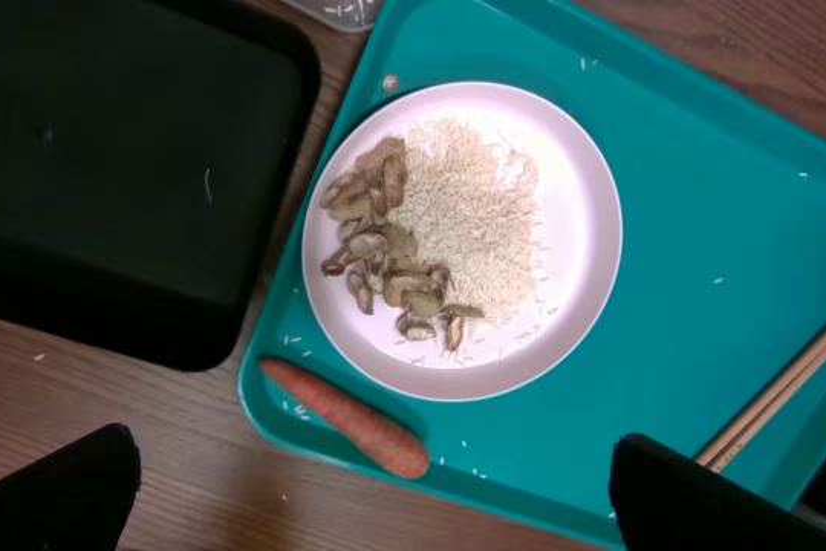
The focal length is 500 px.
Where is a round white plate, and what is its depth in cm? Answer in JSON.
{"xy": [505, 357], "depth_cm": 32.2}
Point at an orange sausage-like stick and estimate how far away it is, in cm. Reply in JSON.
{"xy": [390, 444], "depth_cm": 30.9}
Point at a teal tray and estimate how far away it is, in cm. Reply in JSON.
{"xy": [744, 192], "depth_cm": 31.3}
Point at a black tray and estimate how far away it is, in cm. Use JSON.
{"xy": [74, 104], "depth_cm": 26.3}
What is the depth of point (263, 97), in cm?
27.0
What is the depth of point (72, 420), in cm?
31.2
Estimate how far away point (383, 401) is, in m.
0.33
